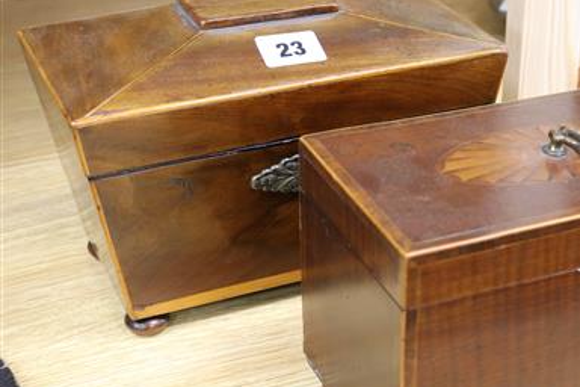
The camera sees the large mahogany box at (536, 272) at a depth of 76.4 cm.
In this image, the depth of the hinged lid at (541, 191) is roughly 78.1 cm.
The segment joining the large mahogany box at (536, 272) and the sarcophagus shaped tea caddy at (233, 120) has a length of 19.1 cm.
